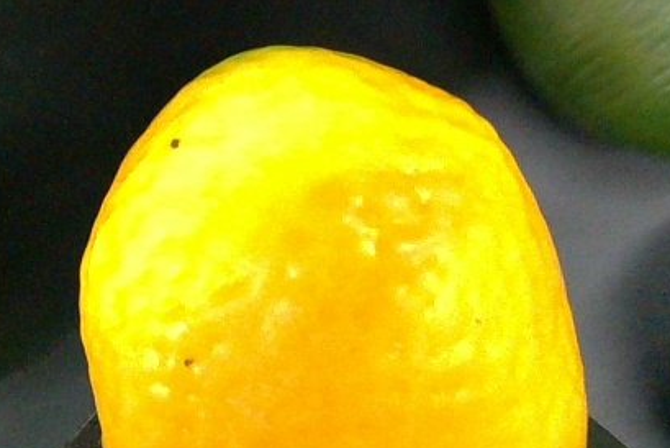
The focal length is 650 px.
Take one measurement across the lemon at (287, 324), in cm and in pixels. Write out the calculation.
Physical size ~ 5.3 cm
Opposite edges: (81, 324), (574, 324)
Apparent size = 574 - 81 = 493 px
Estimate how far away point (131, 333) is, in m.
0.06
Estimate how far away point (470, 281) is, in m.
0.06
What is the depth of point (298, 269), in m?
0.06
